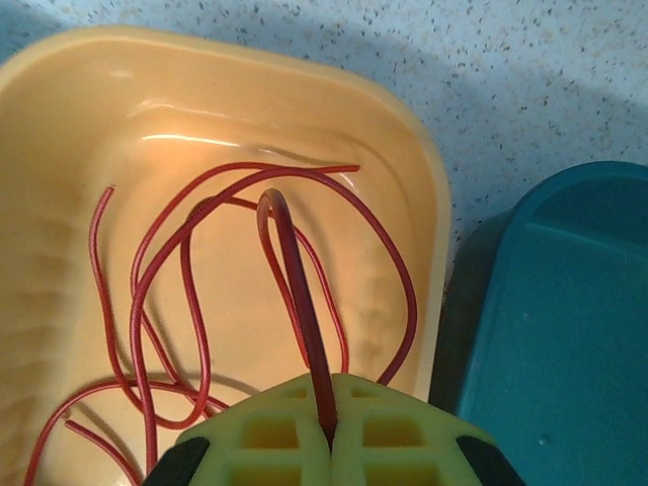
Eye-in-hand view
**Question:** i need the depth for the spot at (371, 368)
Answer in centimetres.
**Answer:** 18

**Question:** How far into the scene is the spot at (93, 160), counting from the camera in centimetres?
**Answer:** 17

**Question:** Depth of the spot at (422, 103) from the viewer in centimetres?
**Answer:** 21

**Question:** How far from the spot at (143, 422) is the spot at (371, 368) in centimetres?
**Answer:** 11

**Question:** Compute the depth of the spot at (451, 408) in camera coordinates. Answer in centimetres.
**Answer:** 14

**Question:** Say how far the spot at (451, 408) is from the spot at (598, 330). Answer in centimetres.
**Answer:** 12

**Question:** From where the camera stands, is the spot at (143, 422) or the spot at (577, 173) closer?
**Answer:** spot at (577, 173)

